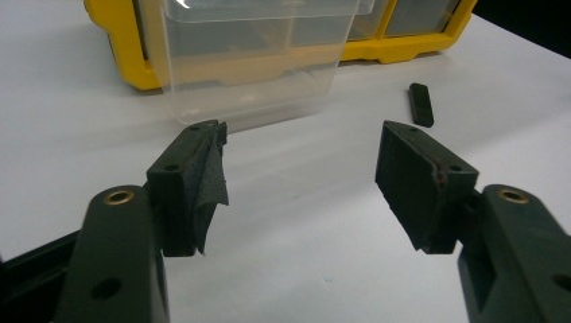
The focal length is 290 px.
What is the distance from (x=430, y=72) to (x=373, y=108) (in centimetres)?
13.2

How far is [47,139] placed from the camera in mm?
182

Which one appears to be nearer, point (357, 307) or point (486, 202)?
point (486, 202)

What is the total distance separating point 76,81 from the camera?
226 millimetres

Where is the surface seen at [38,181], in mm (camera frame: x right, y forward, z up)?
(-137, 160, -11)

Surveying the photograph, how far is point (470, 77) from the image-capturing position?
35.8cm

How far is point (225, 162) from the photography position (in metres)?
0.194

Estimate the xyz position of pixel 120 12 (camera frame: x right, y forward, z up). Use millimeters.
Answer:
(-102, 178, 92)

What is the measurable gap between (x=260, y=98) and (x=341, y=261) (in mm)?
112

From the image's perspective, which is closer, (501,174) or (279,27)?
(279,27)

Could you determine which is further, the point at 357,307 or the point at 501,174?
the point at 501,174

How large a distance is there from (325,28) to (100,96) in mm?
172

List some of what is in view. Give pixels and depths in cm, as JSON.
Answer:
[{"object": "small black bar", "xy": [422, 104], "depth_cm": 27.6}]

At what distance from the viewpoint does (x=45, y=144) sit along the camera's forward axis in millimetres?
179

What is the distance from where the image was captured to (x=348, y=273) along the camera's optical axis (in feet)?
0.507

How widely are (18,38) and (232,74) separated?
0.225 m

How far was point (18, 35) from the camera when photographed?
0.255 metres

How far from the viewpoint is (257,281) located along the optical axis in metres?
0.143
